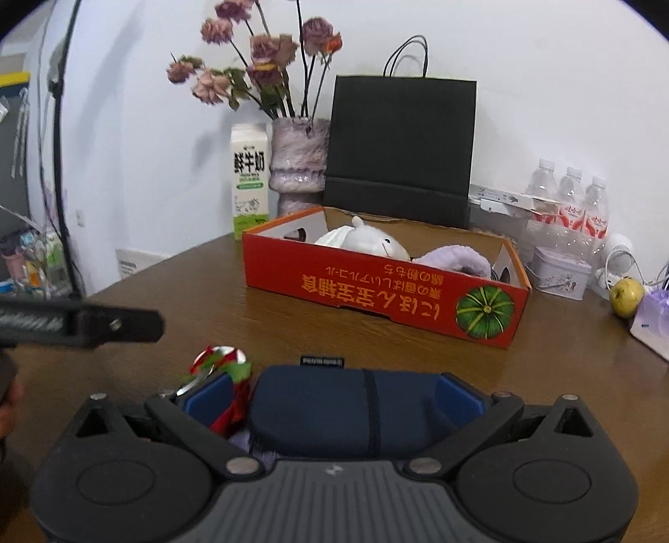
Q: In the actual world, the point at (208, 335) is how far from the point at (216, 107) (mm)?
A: 691 mm
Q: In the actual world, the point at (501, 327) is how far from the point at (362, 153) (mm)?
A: 374 mm
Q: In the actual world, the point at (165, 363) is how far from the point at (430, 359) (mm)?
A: 239 mm
